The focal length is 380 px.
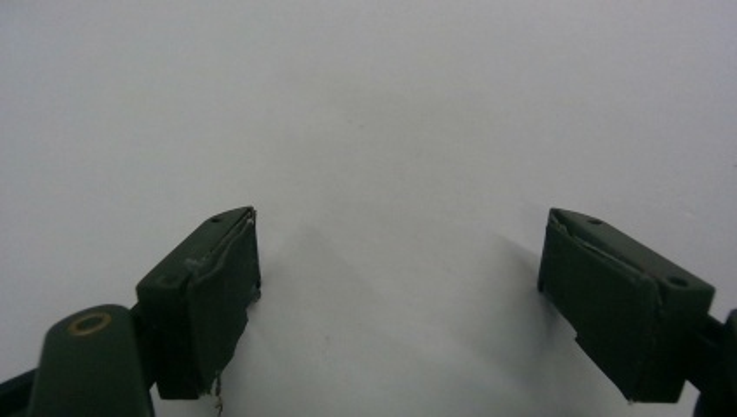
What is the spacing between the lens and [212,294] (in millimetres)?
68

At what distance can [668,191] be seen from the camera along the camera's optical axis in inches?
5.07

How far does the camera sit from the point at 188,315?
0.201ft

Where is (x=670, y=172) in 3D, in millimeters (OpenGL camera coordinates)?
(107, 12, -132)

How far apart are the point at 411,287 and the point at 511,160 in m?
0.059

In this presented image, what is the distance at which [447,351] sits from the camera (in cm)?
10.1

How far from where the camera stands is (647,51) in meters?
0.161

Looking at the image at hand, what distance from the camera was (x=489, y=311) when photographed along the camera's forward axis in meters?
0.107

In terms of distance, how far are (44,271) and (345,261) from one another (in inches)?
3.44

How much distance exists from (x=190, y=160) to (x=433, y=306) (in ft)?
0.305

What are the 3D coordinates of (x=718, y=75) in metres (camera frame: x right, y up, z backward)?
(0.145, 0.055, -0.156)

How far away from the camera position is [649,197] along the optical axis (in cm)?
12.7

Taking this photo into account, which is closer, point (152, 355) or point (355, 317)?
point (152, 355)

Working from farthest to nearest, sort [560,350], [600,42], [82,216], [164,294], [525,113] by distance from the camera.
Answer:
[600,42] → [525,113] → [82,216] → [560,350] → [164,294]

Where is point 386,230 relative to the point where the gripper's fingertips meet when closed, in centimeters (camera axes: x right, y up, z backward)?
(-0.3, 0.0, -0.6)

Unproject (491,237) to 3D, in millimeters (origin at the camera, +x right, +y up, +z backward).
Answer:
(38, -9, -118)

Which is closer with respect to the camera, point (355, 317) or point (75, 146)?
point (355, 317)

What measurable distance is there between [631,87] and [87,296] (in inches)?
8.05

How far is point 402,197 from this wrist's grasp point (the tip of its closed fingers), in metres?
0.015

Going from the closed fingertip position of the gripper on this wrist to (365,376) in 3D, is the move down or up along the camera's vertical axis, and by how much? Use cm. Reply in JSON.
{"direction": "down", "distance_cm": 3.7}

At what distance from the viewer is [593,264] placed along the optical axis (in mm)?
74

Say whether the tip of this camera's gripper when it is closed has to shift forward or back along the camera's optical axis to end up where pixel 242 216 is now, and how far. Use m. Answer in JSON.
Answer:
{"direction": "back", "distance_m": 0.027}

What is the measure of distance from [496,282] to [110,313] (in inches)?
3.71

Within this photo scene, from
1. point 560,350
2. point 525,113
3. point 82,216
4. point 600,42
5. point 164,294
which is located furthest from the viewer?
point 600,42

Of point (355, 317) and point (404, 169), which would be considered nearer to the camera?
point (355, 317)

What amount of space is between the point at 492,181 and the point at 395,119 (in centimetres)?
4.2

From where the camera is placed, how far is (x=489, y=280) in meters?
0.111
